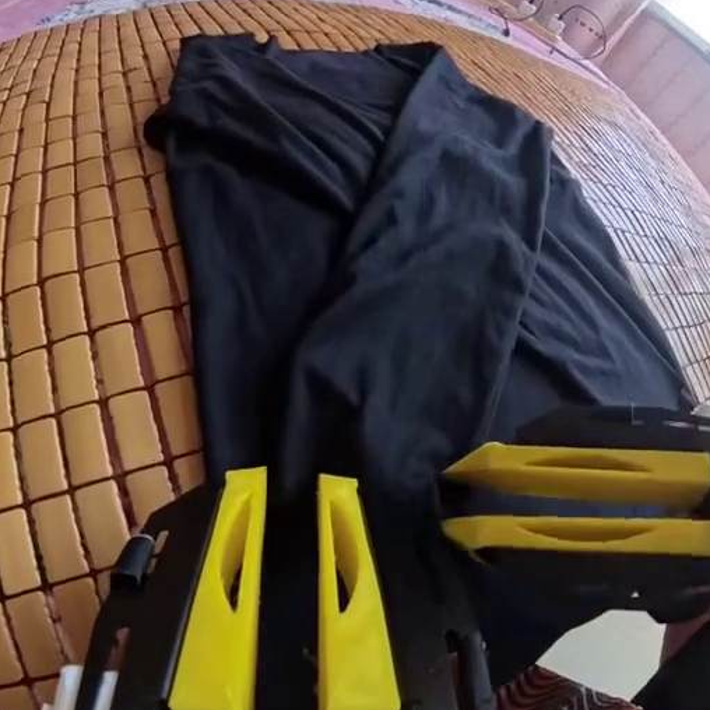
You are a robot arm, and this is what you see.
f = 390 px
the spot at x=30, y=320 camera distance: 152 millimetres.
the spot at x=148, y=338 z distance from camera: 167 millimetres.
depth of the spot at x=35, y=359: 145 millimetres.
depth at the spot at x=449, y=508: 163 millimetres.
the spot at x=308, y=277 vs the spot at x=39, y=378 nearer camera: The spot at x=39, y=378.
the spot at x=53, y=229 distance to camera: 180 millimetres.
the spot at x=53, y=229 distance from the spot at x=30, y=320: 62 millimetres.
